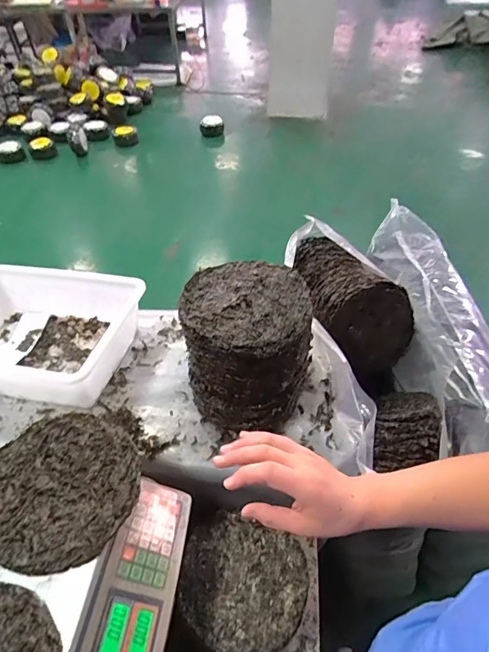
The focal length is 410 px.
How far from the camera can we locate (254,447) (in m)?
0.40

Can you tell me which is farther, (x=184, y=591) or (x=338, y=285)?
(x=338, y=285)

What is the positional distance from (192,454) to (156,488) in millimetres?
104

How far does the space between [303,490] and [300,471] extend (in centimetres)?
1.8

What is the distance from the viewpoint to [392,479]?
0.43 meters

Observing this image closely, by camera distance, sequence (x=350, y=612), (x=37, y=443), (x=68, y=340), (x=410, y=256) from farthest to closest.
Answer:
(x=350, y=612), (x=410, y=256), (x=68, y=340), (x=37, y=443)

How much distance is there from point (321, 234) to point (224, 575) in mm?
854

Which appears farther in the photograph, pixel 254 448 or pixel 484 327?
pixel 484 327

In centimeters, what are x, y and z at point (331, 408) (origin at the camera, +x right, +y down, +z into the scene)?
(15.7, 15.0, 73.8)

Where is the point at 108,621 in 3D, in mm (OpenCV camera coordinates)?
(-156, 340, 461)

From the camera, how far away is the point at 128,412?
2.371 ft

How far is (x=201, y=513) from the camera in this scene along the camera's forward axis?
67.3cm

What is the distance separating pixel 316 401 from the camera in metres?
0.75

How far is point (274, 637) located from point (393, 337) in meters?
0.58

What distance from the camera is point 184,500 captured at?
23.32 inches

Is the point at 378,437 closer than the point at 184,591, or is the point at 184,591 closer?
the point at 184,591

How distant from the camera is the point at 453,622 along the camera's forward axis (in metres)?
0.29

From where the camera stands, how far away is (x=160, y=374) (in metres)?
0.80

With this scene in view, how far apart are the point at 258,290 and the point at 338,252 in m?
0.48

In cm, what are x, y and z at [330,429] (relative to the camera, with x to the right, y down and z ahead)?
(14.8, 18.0, 70.2)

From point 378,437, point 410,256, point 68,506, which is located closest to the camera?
point 68,506

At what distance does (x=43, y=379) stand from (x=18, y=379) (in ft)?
0.17

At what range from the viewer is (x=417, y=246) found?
43.76 inches
